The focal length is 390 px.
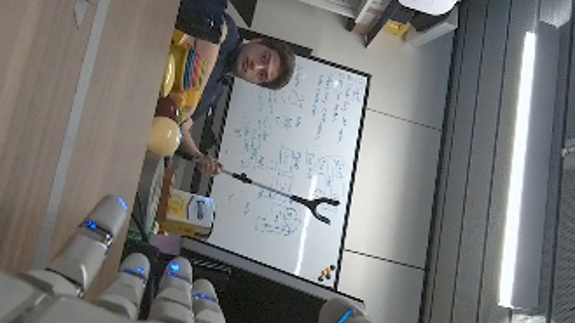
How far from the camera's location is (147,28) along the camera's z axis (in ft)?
1.356

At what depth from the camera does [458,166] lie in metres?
2.376

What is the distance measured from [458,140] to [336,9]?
3.519ft

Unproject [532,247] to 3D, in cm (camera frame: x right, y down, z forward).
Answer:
(101.3, 34.6, 169.6)

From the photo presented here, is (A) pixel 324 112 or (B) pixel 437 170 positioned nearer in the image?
(A) pixel 324 112

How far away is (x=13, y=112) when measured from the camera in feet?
0.567

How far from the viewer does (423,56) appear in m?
2.724

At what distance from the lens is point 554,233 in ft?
5.471

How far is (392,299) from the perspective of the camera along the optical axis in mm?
2268

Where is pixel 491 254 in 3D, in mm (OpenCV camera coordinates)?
(979, 430, 1938)

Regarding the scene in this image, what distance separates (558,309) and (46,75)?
1.871 meters

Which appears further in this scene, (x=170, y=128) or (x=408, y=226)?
(x=408, y=226)

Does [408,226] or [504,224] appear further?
[408,226]

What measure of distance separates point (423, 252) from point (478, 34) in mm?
1249

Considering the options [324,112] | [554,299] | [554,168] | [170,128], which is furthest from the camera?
[324,112]

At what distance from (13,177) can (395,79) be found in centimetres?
262.9

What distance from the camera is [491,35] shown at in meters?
2.440

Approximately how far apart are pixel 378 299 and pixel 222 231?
1.027m

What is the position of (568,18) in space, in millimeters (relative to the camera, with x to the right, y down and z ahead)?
(1223, -554, 1966)

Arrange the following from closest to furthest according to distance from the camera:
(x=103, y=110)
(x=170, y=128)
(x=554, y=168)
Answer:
(x=103, y=110) → (x=170, y=128) → (x=554, y=168)

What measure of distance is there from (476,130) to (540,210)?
0.686 metres

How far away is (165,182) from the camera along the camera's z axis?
2.680ft

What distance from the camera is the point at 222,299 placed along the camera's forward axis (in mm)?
722
